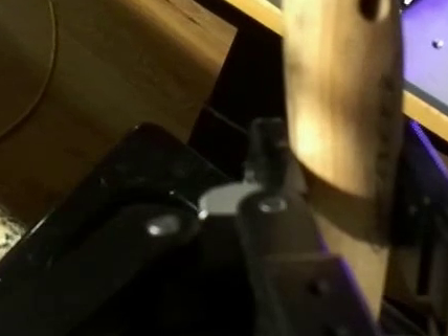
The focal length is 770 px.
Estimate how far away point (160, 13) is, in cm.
148.2
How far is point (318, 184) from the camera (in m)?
0.151
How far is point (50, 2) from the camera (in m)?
1.446
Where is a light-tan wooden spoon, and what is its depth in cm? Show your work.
Location: (342, 30)
Endpoints: (285, 102), (402, 96)
Size in the image = √((402 − 285)² + (102 − 96)²) = 117 px
True size ≈ 2.2 cm
Depth = focal length × true size ÷ size in the image = 770 × 2.2 ÷ 117 = 14.5 cm
